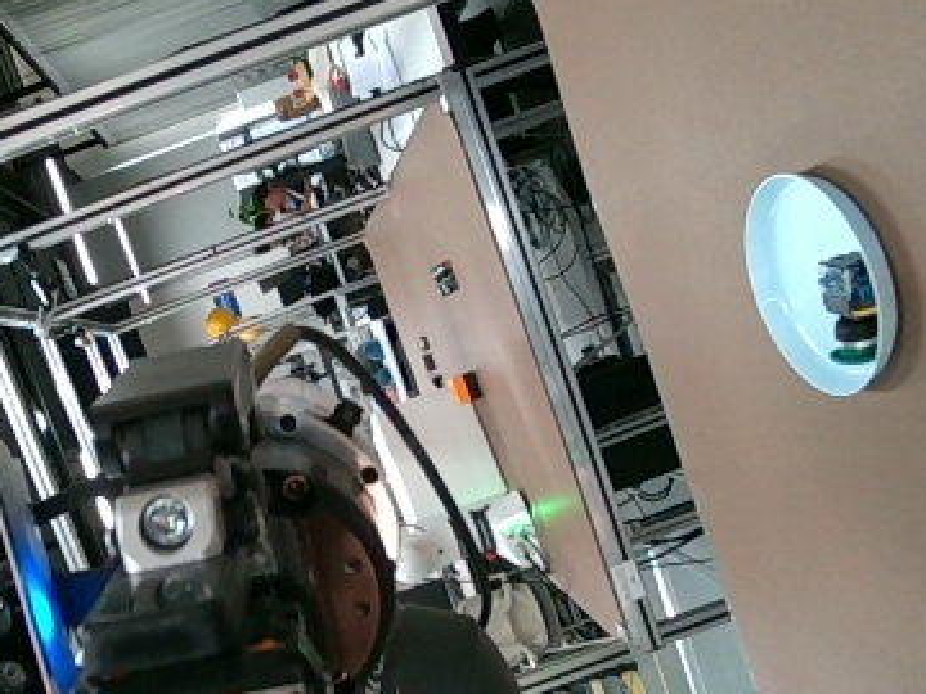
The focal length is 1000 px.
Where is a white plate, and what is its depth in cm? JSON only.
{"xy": [806, 222], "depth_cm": 76.2}
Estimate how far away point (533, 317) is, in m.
1.936
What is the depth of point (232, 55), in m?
1.227
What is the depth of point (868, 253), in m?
0.699
